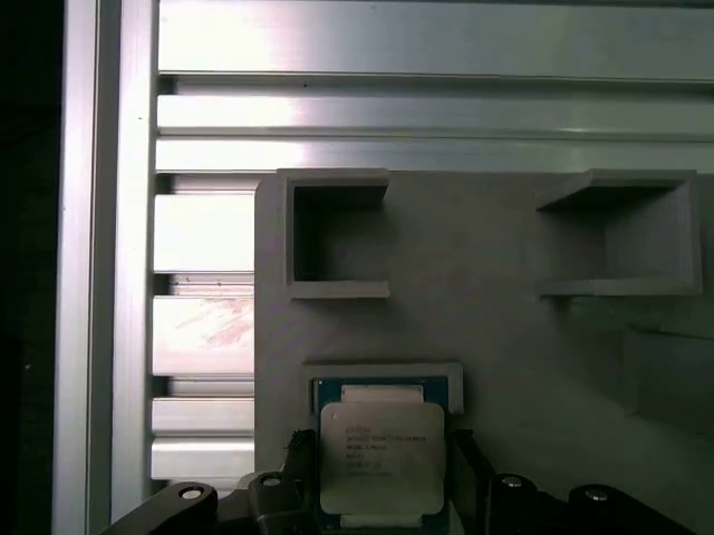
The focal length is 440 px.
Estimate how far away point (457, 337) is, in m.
0.168
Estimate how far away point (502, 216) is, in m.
0.170
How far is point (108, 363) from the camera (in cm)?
17.2
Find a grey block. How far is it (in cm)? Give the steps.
Location: (645, 208)
Opposite edges: (618, 170), (620, 295)
Apparent span = sqrt((620 - 618)^2 + (295 - 170)^2) = 125 px
True span: about 3.8 cm
Depth = focal length * true span / apparent span = 440 * 3.8 / 125 = 13.4 cm
